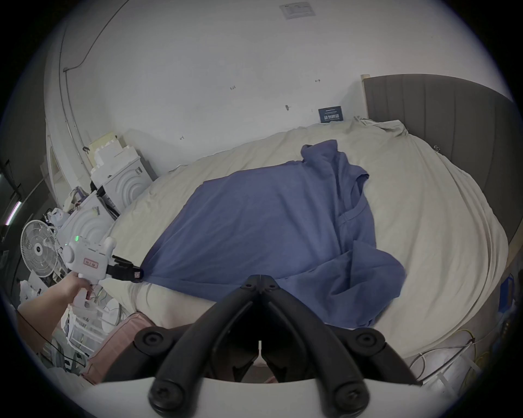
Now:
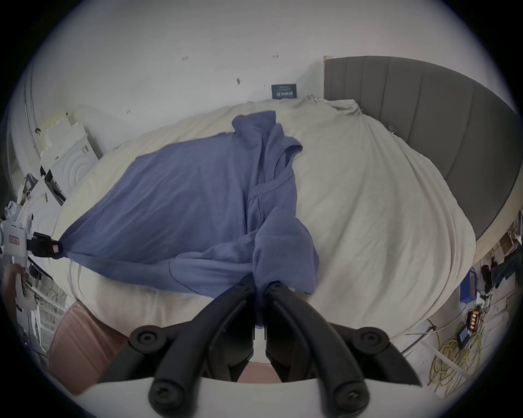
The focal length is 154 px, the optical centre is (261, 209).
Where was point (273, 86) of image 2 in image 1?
[320, 110]
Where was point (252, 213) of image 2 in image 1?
[344, 237]
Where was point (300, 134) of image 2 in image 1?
[364, 161]
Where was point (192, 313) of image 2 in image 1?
hidden
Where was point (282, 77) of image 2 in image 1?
[326, 100]
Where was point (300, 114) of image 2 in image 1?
[355, 140]
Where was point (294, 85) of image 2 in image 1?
[339, 107]
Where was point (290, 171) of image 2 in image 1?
[365, 199]
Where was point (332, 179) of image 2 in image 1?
[398, 204]
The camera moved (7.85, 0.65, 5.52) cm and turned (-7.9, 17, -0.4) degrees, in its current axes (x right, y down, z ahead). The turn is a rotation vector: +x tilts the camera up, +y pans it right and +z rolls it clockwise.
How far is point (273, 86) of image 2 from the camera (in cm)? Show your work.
Same point in image 1: (320, 110)
Lens distortion: too large to triangulate
Depth ≈ 86.7 cm
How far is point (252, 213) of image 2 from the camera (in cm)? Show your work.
Same point in image 1: (344, 237)
Lens distortion: too large to triangulate
Depth ≈ 23.0 cm
